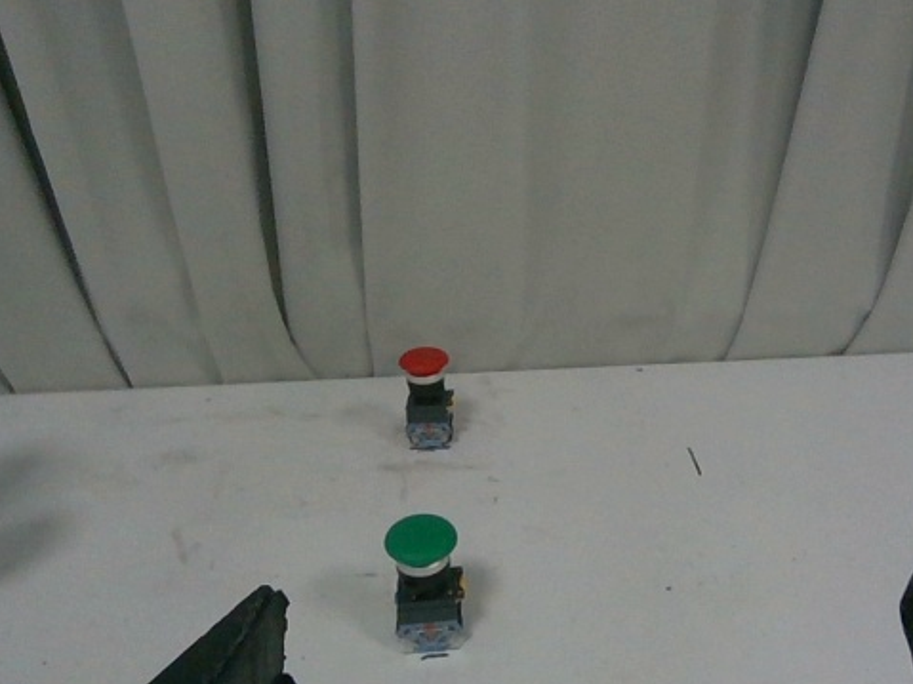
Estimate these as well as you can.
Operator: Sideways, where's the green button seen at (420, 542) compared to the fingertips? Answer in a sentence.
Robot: The left/right gap between the gripper fingers and the green button seen at (420, 542) measures 0.053 m to the left.
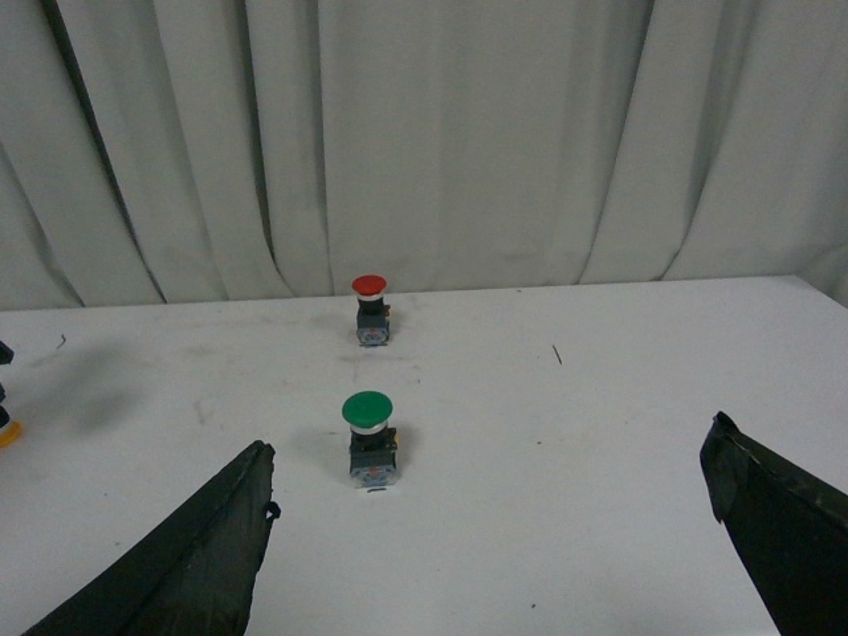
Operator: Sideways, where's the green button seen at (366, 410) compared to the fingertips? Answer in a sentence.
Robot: The left/right gap between the gripper fingers and the green button seen at (366, 410) measures 0.053 m to the left.
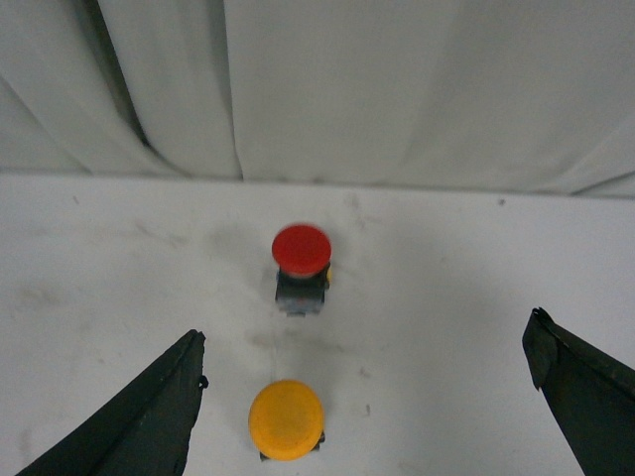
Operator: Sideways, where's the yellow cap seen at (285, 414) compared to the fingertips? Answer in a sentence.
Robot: The left/right gap between the gripper fingers and the yellow cap seen at (285, 414) measures 0.025 m to the left.
